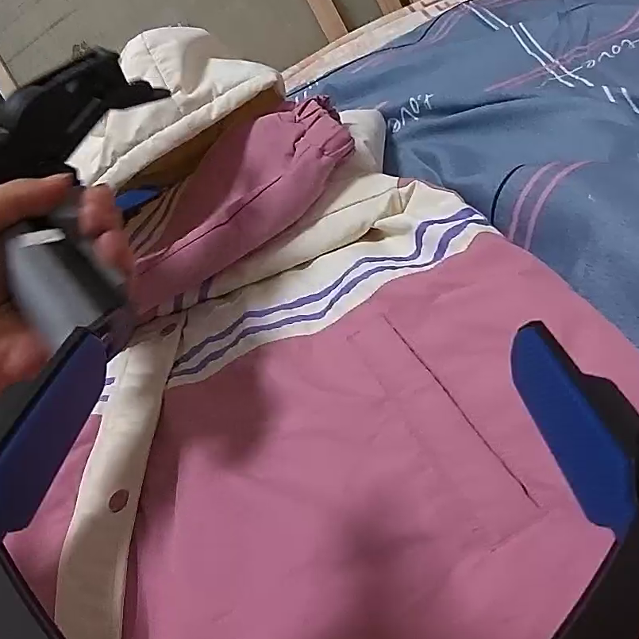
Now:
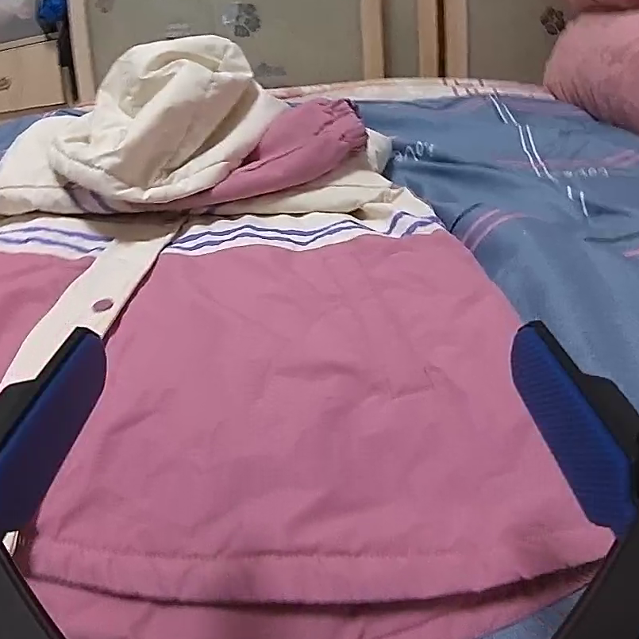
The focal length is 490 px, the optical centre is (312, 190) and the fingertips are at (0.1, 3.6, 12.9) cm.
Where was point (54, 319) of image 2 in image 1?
[79, 529]
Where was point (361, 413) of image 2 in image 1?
[458, 587]
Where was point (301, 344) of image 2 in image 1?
[355, 507]
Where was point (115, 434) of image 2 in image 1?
out of view
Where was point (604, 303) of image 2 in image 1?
out of view
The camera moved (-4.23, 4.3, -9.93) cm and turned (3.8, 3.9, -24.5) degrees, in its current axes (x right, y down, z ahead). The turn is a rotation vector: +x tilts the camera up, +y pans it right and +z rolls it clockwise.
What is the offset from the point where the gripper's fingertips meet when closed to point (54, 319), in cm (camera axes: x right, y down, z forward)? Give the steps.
In image 1: (79, 529)
Lens distortion: too large to triangulate
Estimated depth ≈ 27.6 cm
Right of the camera ≈ -16.6 cm
Down from the camera ≈ 8.3 cm
Offset = (right, down, depth) - fingertips = (-16.6, 8.3, 27.6) - (0.1, 3.6, 12.9) = (-16.7, 4.7, 14.7) cm
Would closing now pinch that exact spot? no
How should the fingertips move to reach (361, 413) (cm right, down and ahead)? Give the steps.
In image 1: (458, 587)
Lens distortion: too large to triangulate
Estimated depth ≈ 20.6 cm
Right of the camera ≈ 2.3 cm
Down from the camera ≈ 10.2 cm
Offset = (right, down, depth) - fingertips = (2.3, 10.2, 20.6) - (0.1, 3.6, 12.9) = (2.2, 6.6, 7.7) cm
Would closing now pinch that exact spot? no
